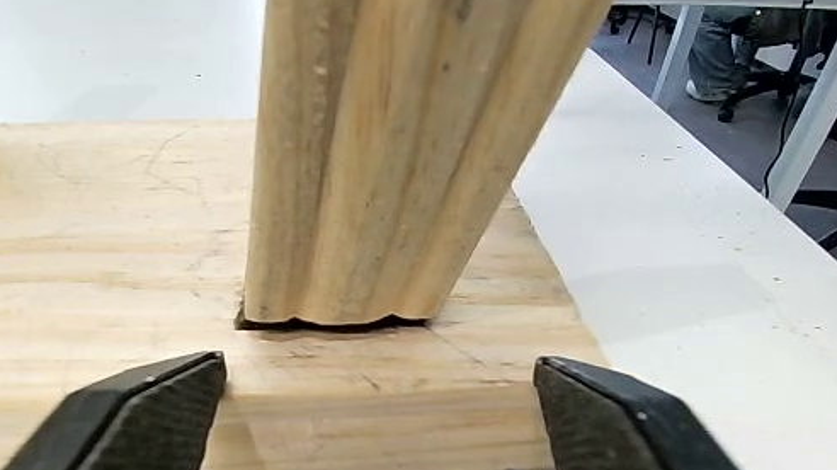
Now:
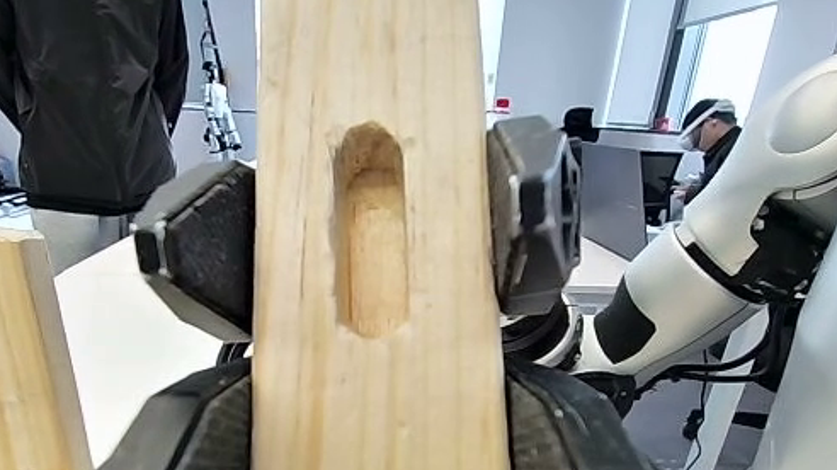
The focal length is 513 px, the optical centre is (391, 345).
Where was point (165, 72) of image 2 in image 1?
out of view
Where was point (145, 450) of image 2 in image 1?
on the gripper
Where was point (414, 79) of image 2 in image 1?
out of view
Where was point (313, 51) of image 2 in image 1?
out of view
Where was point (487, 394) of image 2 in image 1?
moved
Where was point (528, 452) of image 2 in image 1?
on the gripper
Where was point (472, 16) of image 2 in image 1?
out of view
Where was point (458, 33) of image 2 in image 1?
out of view
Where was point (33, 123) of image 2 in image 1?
out of view
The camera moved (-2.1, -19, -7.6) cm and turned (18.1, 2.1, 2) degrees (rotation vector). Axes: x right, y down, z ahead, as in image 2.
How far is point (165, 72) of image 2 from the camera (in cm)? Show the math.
Same point in image 1: out of view, so can't triangulate
Estimated depth: about 119.6 cm
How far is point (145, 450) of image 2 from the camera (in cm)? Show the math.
Same point in image 1: it moves with the camera, so can't triangulate
Estimated depth: about 6.4 cm
